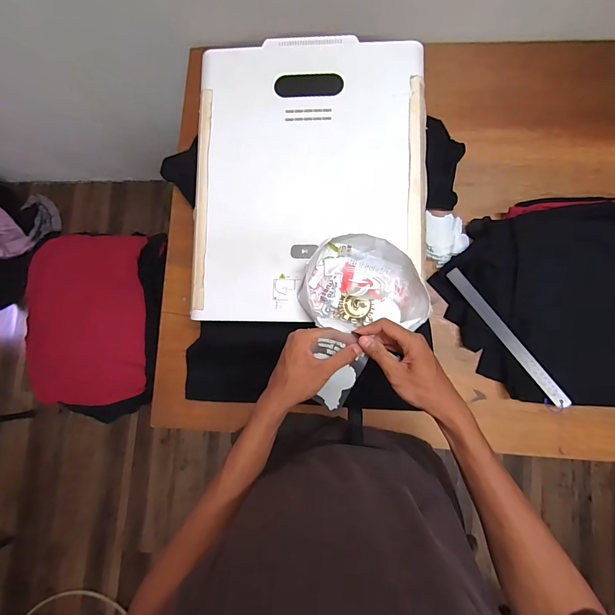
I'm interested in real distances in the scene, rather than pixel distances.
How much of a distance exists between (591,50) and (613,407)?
759mm

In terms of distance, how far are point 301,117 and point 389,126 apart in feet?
0.512

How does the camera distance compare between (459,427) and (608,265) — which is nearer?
(459,427)

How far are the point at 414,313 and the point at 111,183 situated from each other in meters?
1.731

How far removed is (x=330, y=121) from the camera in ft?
2.037

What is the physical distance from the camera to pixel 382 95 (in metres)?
0.610

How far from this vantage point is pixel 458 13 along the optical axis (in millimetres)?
949

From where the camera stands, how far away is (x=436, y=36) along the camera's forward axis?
3.315 feet

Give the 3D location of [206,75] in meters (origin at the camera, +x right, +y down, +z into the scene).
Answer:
(-0.188, -0.433, 0.652)

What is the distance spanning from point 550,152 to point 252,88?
633 millimetres

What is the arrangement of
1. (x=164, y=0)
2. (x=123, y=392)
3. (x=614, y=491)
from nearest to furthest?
(x=123, y=392) < (x=614, y=491) < (x=164, y=0)

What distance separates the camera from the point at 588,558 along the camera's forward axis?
1384 mm

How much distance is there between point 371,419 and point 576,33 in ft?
3.360

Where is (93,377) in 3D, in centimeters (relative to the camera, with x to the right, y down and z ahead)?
(-61.3, 20.1, 100.3)

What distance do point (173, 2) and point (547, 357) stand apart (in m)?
2.091

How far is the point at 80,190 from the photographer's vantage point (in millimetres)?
1750

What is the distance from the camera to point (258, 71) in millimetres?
638

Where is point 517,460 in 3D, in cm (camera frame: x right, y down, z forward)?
(86.0, 62.7, 142.8)

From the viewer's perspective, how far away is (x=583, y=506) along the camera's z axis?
4.590ft

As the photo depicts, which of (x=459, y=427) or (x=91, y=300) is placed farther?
(x=91, y=300)

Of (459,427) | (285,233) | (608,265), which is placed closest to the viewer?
(459,427)

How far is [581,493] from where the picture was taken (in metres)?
1.404

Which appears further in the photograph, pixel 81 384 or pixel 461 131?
pixel 81 384
